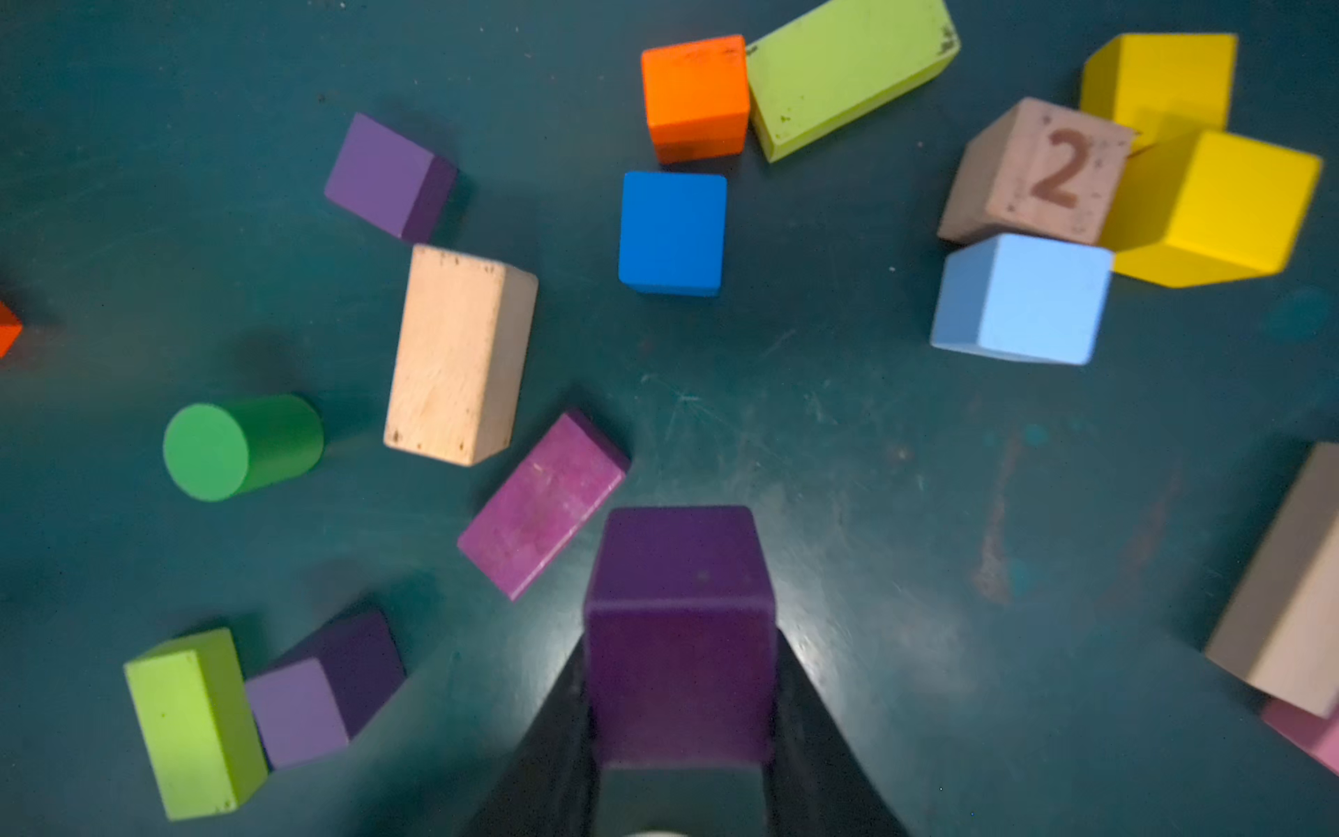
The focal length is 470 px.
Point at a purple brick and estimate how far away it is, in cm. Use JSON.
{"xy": [681, 602], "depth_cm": 7.2}
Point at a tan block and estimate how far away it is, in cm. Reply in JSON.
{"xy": [471, 298], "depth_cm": 14.0}
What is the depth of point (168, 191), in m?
0.176
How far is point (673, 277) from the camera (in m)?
0.135
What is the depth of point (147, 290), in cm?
17.9
